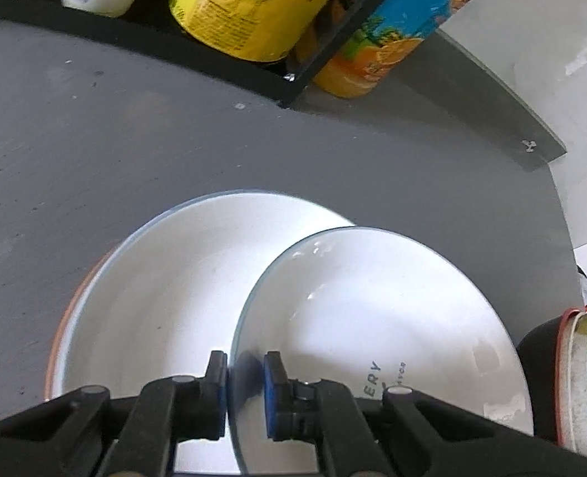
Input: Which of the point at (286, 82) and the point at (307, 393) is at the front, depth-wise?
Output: Closer: the point at (307, 393)
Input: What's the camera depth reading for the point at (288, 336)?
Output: Maybe 18.5 centimeters.
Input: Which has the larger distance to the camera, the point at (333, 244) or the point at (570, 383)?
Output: The point at (570, 383) is the farther one.
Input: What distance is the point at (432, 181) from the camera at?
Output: It's about 40.0 centimeters away.
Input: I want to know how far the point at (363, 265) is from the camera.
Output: I'd estimate 20.7 centimeters.
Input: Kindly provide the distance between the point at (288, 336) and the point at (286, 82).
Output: Approximately 19.3 centimeters.
